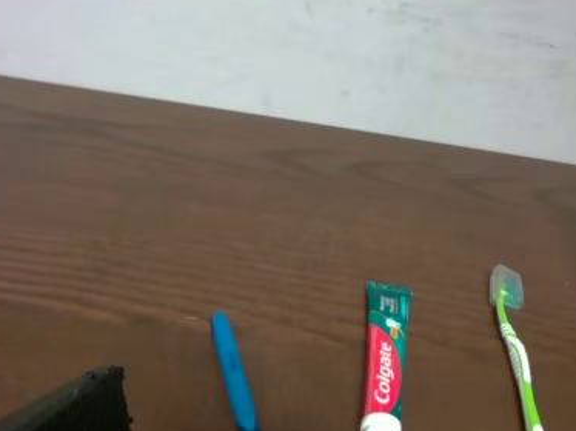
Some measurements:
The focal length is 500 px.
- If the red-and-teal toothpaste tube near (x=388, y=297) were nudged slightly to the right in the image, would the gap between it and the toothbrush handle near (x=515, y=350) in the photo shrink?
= yes
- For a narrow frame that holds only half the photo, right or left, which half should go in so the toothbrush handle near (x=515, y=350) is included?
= right
